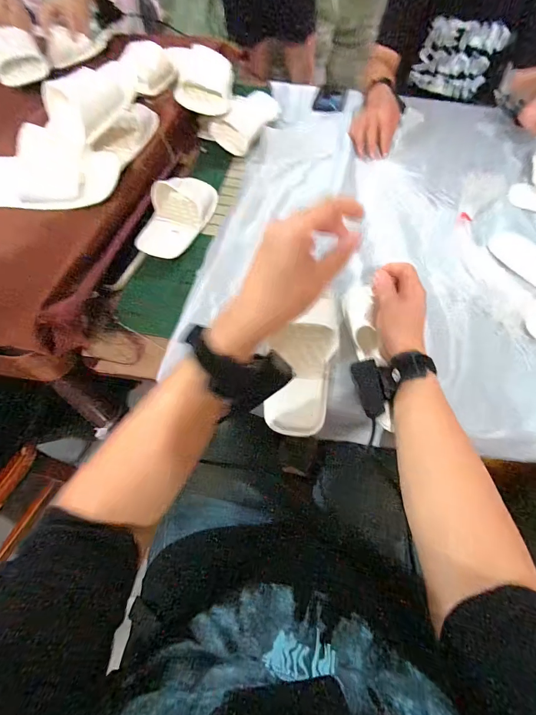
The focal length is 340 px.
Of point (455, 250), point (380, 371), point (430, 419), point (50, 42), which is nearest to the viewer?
point (430, 419)

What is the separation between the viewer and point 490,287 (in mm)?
544

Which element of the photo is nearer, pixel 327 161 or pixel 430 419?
pixel 430 419

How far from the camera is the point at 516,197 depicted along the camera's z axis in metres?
0.689

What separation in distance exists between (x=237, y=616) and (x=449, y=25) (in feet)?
4.731

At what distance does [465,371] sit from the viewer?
0.473m

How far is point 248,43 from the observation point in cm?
135.5

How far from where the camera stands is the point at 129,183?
0.543 meters

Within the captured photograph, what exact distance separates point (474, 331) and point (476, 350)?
3.1cm

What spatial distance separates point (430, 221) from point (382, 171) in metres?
0.179

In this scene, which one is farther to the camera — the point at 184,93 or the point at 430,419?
the point at 184,93

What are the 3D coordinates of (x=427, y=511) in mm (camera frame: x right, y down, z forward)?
(156, 150, 333)

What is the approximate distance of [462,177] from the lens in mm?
714

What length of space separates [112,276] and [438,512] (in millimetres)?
534

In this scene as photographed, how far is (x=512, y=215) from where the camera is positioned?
0.647 meters

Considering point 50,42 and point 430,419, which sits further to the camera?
point 50,42

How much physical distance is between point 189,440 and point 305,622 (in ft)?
0.643

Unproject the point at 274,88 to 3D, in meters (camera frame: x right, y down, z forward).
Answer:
(0.016, -0.712, 0.907)

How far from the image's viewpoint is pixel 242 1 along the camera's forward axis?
125.8cm

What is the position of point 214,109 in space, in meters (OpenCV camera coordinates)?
(-0.110, -0.513, 0.710)

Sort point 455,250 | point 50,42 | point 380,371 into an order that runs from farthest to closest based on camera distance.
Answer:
point 50,42, point 455,250, point 380,371

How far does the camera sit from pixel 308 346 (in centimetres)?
47.9

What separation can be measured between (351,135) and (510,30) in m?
0.657
